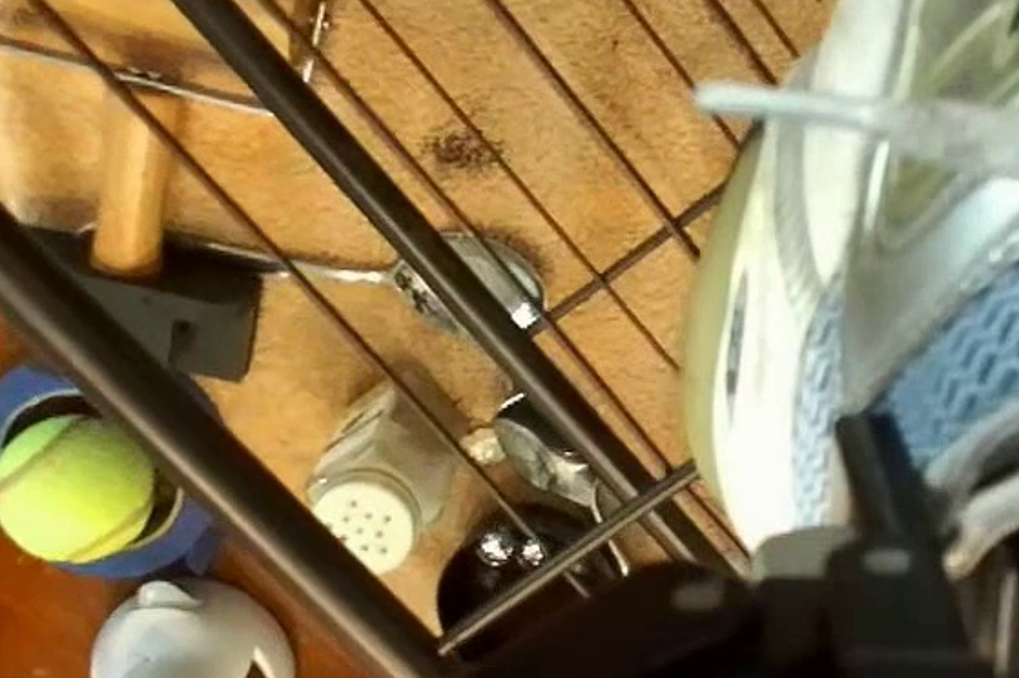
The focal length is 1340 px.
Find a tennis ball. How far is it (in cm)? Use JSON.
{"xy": [68, 472], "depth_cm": 55.8}
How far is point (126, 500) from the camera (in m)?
0.57
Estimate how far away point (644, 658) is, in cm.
11.0
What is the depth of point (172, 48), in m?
0.50
